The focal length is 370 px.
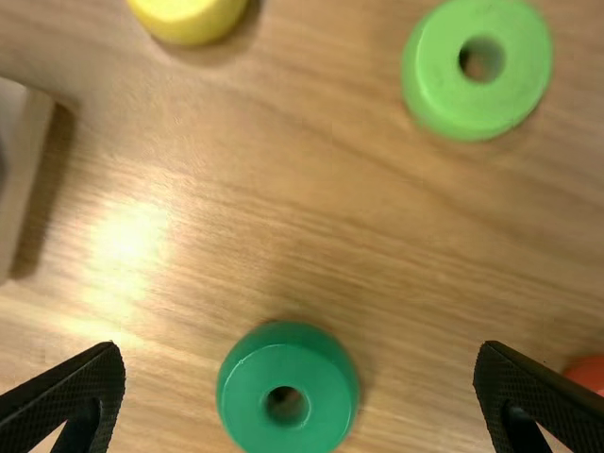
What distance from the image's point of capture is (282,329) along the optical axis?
0.151 meters

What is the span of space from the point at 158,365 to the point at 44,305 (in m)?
0.058

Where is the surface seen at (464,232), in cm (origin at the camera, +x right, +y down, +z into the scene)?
(7.0, 0.2, 15.1)

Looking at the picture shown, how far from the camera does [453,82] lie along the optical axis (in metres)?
0.127

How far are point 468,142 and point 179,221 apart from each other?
0.406 feet

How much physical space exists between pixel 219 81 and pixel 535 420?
14.9cm

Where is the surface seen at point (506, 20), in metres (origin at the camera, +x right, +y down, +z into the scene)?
(0.072, -0.071, 0.124)

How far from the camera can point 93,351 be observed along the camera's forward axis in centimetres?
8.5

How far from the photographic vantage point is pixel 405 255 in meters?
0.153

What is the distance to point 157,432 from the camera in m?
0.166

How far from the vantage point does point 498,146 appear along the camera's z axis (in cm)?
14.7

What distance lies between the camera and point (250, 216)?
15.5 centimetres

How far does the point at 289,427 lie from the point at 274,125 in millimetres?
121

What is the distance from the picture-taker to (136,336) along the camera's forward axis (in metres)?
0.162

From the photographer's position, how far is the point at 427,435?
0.160 metres

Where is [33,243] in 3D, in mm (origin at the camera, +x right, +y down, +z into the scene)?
(-116, 7, 160)

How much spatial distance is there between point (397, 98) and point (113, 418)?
0.473 ft

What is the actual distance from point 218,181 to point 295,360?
0.079 m
